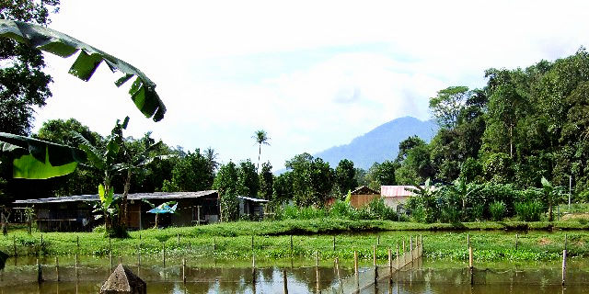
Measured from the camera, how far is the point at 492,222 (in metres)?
32.5

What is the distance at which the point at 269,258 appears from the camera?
2330cm

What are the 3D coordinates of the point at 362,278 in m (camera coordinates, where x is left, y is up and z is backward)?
(-1.86, -3.63, -15.05)

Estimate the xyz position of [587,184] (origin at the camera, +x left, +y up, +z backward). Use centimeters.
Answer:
(-2323, -295, -4344)

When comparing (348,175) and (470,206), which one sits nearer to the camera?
(470,206)

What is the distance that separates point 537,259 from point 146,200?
2226 cm

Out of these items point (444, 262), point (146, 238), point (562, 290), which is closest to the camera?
point (562, 290)

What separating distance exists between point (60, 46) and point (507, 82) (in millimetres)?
59029

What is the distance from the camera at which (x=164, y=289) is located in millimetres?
17688

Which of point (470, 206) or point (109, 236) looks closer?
point (109, 236)

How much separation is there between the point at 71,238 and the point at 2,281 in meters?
10.0

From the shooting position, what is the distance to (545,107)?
4816 cm

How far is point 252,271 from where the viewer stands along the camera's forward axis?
18.4 m

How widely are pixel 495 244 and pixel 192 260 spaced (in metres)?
12.8

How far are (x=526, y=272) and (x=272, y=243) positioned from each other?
11.9m

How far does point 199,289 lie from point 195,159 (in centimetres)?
3006

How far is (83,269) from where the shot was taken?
1853 centimetres

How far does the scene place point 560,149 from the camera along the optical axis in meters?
48.0

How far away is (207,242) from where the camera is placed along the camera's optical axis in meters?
25.5

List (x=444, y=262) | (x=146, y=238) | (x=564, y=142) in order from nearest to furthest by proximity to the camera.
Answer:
(x=444, y=262) → (x=146, y=238) → (x=564, y=142)

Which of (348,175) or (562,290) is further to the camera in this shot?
(348,175)

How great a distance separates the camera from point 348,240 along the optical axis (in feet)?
84.5

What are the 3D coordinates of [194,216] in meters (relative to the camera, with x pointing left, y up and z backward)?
(6.82, -4.75, -37.44)
